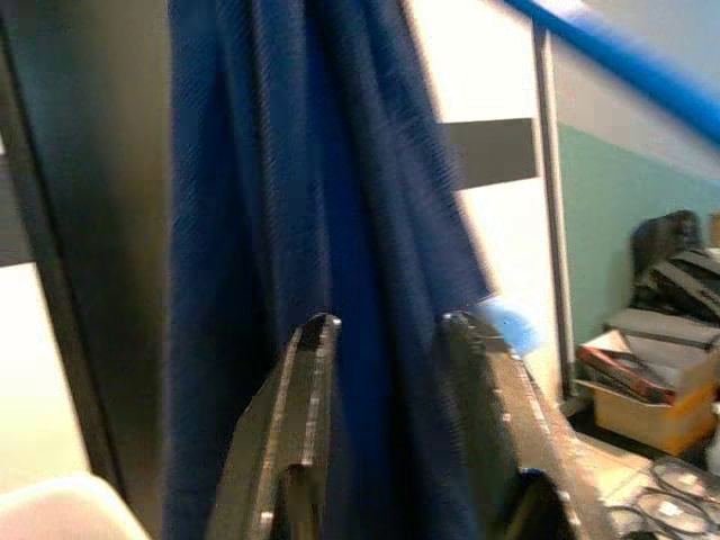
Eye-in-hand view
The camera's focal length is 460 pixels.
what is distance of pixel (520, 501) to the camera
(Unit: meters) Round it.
roughly 0.06 meters
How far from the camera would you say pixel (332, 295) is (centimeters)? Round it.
roughly 11 centimeters
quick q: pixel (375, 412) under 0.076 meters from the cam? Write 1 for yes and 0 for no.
0
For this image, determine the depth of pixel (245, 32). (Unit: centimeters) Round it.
roughly 10 centimeters
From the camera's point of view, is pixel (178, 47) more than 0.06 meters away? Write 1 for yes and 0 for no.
1
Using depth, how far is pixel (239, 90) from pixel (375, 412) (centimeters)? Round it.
roughly 8 centimeters
